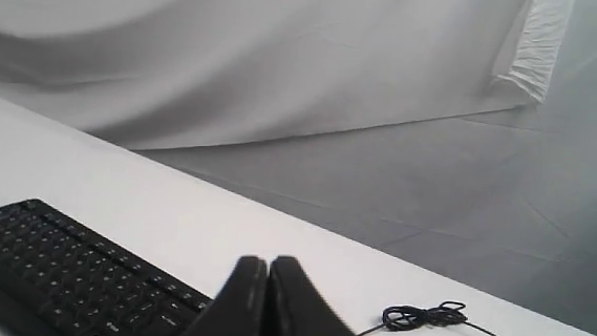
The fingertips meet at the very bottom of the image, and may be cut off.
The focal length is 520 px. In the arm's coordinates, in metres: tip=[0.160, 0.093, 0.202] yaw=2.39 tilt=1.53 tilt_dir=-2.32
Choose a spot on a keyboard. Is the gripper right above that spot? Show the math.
Keyboard: pixel (91, 307)
Going straight down, the gripper lands: below the image
Error right in the image: about -0.103 m
Error up in the image: about 0.269 m
Image right, in the arm's axes = (cos(yaw), sin(yaw)) = (cos(2.39), sin(2.39)) = (-0.731, 0.683)
Image up, in the arm's axes = (-sin(yaw), cos(yaw)) = (-0.683, -0.731)
Move = error right * image right + error up * image up = -0.103 * (-0.731, 0.683) + 0.269 * (-0.683, -0.731) = (-0.108, -0.267) m
Goal = tip + move = (0.160, 0.093) + (-0.108, -0.267) = (0.052, -0.174) m
Distance to move = sqrt((-0.108)^2 + (-0.267)^2) = 0.288 m
Lined up (within 0.02 m)? 0.288 >= 0.02, so no
